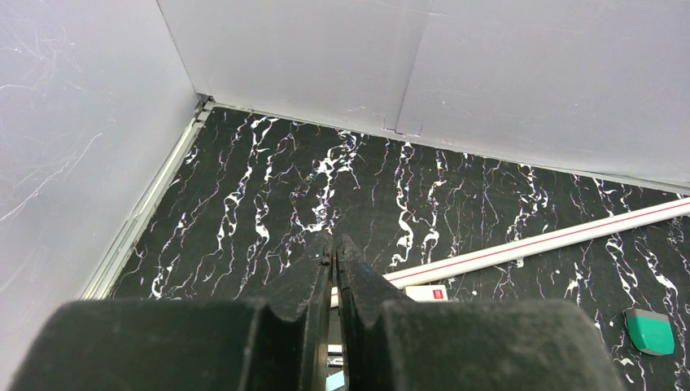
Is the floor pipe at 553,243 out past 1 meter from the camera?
No

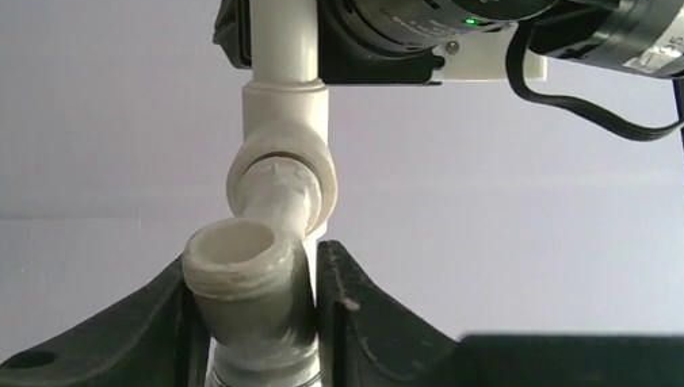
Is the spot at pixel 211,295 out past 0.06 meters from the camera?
Yes

